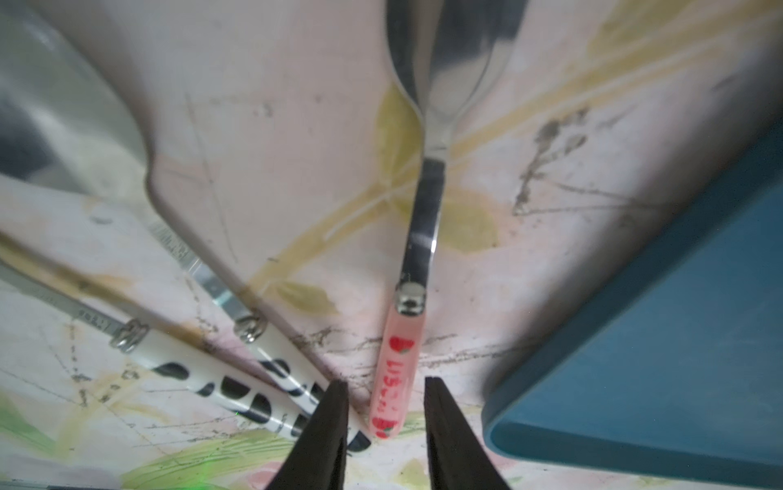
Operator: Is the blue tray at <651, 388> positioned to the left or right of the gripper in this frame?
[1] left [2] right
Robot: [2] right
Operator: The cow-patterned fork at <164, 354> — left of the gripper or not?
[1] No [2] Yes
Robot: [2] Yes
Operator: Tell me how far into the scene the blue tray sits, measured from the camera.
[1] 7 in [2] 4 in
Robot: [2] 4 in
